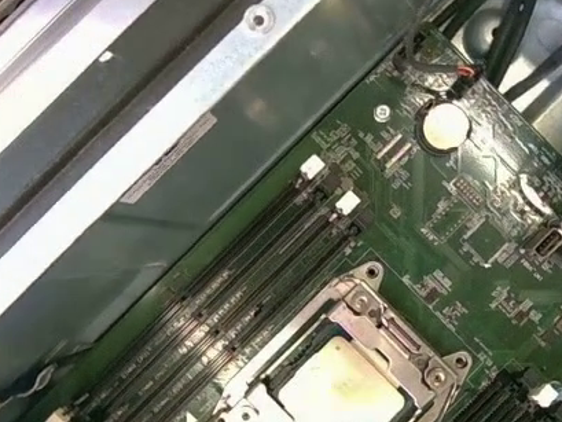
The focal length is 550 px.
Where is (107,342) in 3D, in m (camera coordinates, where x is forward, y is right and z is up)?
(0.240, -0.075, -0.057)

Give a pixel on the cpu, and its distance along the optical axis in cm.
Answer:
(340, 384), 22.5 cm

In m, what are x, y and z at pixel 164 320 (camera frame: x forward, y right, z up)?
(0.239, -0.050, -0.048)

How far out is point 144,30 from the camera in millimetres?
92

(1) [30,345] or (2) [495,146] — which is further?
(2) [495,146]

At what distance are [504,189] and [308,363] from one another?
0.115 metres

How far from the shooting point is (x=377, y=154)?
23.8 cm

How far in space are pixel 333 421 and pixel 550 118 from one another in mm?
170

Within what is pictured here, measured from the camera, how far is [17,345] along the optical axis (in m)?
0.167

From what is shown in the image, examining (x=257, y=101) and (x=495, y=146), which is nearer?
(x=257, y=101)

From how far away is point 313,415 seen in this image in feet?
0.742

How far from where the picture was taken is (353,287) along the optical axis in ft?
0.755

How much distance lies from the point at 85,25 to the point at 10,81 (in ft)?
0.148

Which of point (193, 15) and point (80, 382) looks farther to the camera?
point (80, 382)

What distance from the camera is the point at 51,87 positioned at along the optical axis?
0.274 metres

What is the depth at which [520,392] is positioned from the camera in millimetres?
222

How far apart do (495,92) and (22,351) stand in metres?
0.210

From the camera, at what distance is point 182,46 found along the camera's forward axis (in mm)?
92
